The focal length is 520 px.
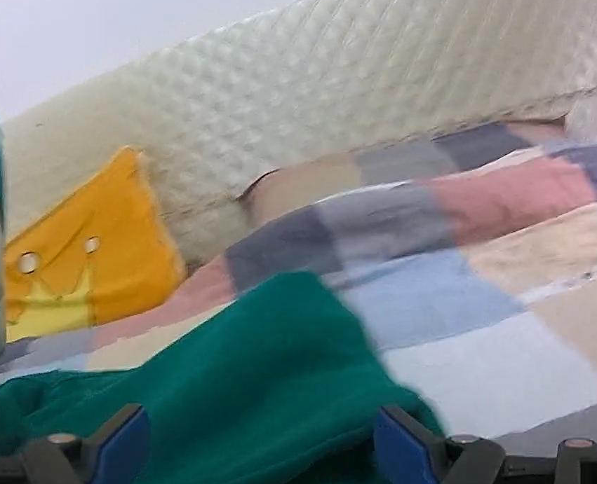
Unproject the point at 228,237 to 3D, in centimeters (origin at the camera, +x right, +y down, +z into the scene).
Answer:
(-15.1, -1.0, 112.2)

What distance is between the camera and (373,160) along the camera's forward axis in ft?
3.323

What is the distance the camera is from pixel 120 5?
1124mm

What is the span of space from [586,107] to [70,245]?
117.9cm

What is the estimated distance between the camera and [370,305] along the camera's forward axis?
0.636m

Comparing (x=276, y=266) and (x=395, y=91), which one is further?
(x=395, y=91)

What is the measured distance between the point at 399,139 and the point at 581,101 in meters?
0.456

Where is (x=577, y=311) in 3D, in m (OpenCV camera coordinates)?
(0.286, 0.064, 0.475)

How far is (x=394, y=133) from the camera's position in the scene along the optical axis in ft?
3.564

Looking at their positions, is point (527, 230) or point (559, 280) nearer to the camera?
point (559, 280)

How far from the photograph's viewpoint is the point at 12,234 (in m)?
1.143

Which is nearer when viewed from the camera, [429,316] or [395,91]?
[429,316]

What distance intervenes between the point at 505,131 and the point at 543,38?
27.9 cm

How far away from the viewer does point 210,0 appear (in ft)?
3.674

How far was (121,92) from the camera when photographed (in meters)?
1.106

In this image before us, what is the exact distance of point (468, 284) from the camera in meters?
0.627

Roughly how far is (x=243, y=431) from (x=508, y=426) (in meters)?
0.191
